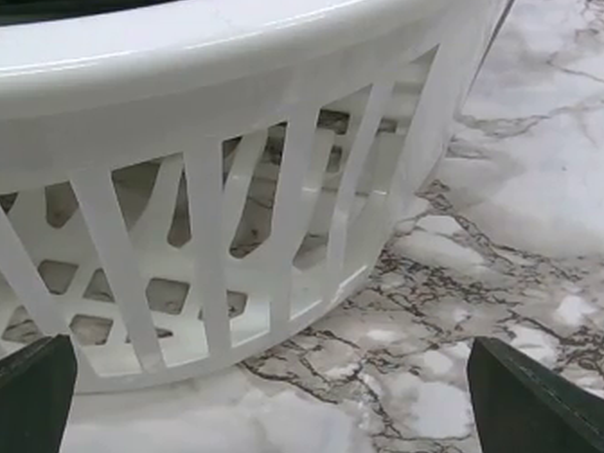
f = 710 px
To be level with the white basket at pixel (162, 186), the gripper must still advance 0.121 m.
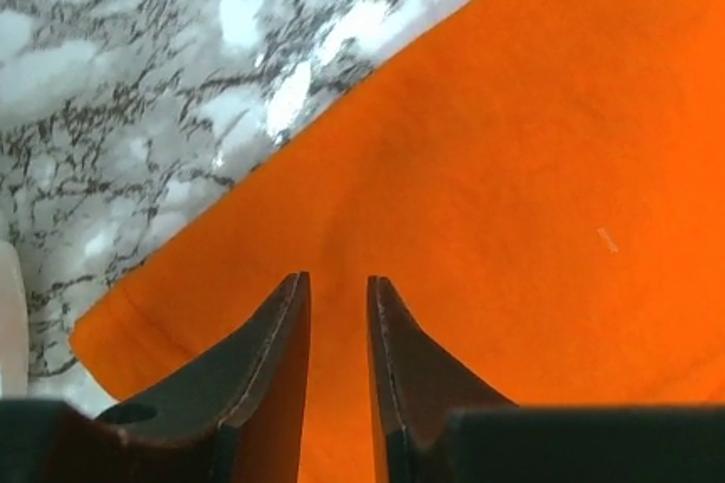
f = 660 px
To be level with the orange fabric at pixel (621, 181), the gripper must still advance 0.027 m.
